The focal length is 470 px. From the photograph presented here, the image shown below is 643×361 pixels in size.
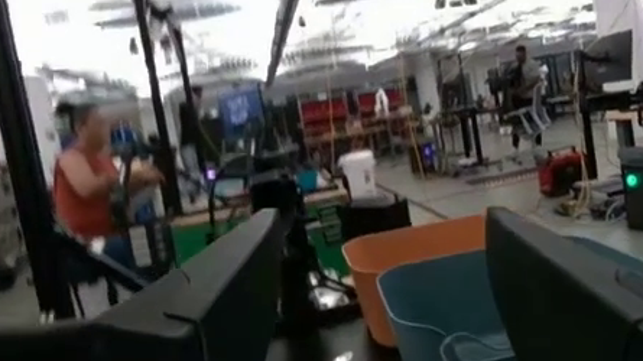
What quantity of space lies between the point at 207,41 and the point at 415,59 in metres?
2.343

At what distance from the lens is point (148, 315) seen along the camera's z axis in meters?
0.063

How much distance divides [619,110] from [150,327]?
458.3 centimetres

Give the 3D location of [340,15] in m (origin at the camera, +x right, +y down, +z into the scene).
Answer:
(0.222, -1.906, 5.313)

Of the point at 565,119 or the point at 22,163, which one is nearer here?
the point at 22,163

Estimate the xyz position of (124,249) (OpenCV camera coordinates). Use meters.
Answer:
(-0.945, 0.329, 2.317)

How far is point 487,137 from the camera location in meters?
5.311

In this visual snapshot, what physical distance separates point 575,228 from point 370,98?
262.2cm

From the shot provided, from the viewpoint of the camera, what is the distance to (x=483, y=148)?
17.428 ft

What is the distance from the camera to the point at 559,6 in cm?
518.4

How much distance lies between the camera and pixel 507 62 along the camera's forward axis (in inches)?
208.63

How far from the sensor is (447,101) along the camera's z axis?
17.719 ft

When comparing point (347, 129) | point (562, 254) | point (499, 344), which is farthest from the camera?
point (347, 129)

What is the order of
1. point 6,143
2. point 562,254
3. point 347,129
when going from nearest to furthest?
point 562,254 < point 6,143 < point 347,129

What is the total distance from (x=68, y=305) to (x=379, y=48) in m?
5.057

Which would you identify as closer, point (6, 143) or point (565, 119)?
point (6, 143)

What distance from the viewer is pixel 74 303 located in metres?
0.722

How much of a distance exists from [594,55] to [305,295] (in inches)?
175.84

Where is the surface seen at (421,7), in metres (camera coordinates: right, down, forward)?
(1.163, -2.009, 5.317)

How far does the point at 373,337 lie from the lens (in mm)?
671

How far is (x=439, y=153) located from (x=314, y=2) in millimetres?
2269

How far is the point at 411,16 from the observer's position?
533.0 cm

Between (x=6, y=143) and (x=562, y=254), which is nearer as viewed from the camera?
(x=562, y=254)
